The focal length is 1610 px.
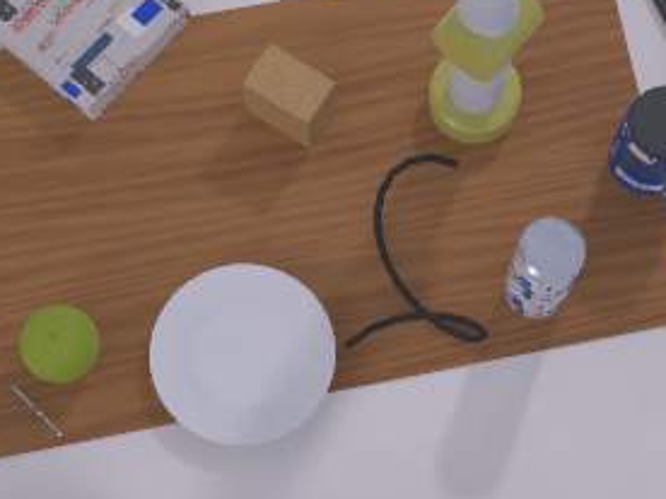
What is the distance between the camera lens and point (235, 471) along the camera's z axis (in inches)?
52.99

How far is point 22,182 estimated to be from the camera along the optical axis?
141.3 cm

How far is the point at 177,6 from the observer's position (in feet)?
4.664

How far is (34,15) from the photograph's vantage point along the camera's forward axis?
1421mm

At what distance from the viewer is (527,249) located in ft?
4.105

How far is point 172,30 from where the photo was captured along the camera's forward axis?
143.5 centimetres

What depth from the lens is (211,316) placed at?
1374mm

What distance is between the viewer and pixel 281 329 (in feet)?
4.498

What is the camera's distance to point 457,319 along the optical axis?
1.368 metres
